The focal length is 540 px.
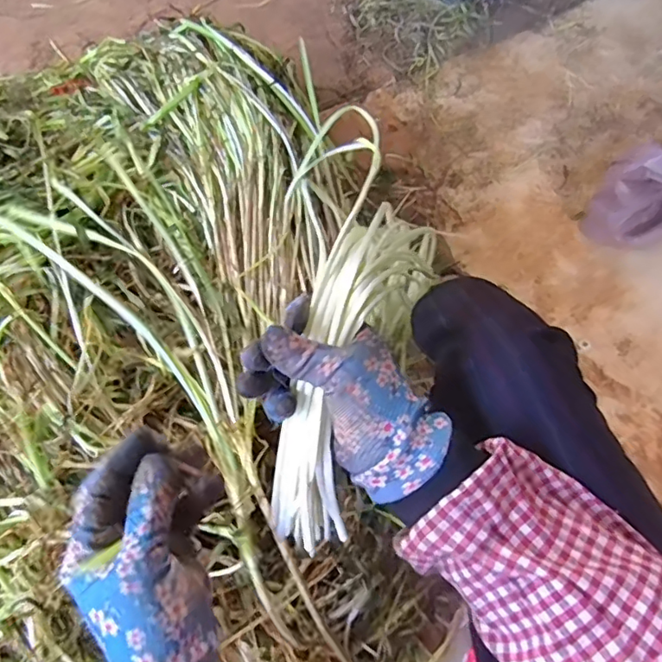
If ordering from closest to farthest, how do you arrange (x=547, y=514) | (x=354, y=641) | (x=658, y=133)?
(x=547, y=514)
(x=354, y=641)
(x=658, y=133)

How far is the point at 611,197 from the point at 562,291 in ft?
0.50

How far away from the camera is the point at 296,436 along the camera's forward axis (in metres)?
0.35

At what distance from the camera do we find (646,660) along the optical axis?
0.964 feet

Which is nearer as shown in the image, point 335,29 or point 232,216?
point 232,216

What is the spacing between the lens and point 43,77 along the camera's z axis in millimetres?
790

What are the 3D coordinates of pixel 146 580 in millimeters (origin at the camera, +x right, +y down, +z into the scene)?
(-93, 124, 282)

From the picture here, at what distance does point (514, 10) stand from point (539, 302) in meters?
0.59

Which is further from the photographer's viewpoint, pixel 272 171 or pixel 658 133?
pixel 658 133

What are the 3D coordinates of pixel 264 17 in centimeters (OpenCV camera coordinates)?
(-12.8, -59.8, 98.5)

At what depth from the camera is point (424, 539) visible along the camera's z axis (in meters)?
0.32

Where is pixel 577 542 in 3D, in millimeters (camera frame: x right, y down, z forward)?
(144, 122, 328)

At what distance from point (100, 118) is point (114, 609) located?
1.921 feet

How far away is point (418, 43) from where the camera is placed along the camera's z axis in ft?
3.15

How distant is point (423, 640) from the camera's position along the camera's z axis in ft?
1.97

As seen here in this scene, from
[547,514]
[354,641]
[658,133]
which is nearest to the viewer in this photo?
[547,514]

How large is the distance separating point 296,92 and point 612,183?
47.5 cm

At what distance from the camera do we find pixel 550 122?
91.0cm

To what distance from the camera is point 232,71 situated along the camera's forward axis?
65.2 cm

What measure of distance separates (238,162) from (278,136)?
5.8cm

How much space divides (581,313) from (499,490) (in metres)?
0.58

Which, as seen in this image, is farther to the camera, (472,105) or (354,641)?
(472,105)

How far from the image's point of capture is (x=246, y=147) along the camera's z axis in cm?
60.8
